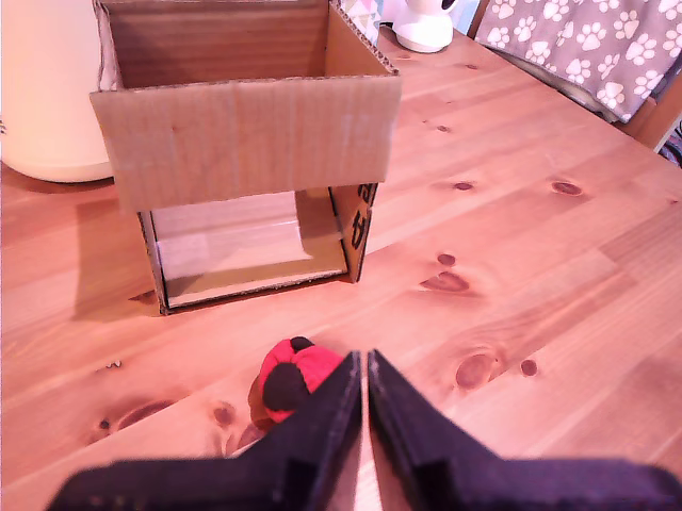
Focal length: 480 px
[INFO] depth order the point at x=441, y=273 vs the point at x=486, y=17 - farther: The point at x=486, y=17
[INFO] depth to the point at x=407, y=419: 8.9 cm
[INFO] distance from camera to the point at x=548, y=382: 34.4 cm
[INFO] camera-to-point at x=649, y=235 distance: 46.9 cm
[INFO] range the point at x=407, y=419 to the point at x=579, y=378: 30.9 cm
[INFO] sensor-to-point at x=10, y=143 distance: 38.9 cm
